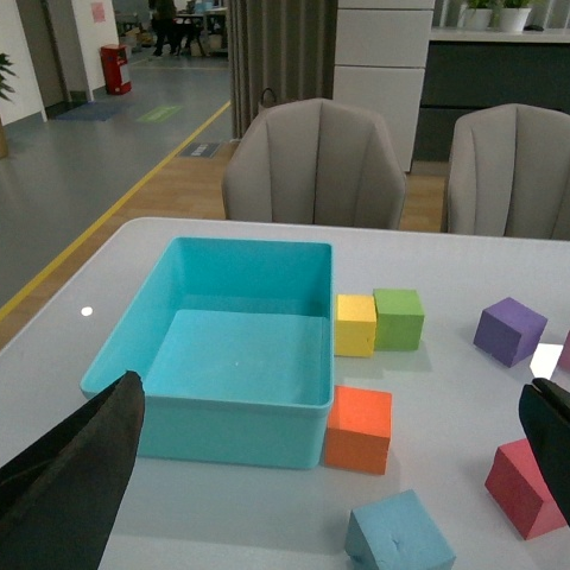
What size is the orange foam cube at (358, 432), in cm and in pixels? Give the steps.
Real size: about 8.0 cm
Edge pixels: (353, 470), (365, 390)
Apparent size = sqrt((365 - 353)^2 + (470 - 390)^2) = 81 px
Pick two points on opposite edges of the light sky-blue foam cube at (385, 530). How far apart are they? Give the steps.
Real size: about 7.3 cm
Edge pixels: (347, 530), (439, 530)
Apparent size = 439 - 347 = 92 px
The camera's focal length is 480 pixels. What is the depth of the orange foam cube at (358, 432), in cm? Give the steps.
Distance = focal length * real size / apparent size = 480 * 8.0 / 81 = 47.4 cm
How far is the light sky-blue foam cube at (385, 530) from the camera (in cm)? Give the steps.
Distance = focal length * real size / apparent size = 480 * 7.3 / 92 = 38.1 cm
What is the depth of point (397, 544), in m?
0.36
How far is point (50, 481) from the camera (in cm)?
6.8
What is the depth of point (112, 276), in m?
0.81
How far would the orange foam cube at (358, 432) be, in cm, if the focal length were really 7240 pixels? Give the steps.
Distance = focal length * real size / apparent size = 7240 * 8.0 / 81 = 715.1 cm
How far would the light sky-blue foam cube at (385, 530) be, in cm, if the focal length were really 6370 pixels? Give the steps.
Distance = focal length * real size / apparent size = 6370 * 7.3 / 92 = 505.4 cm
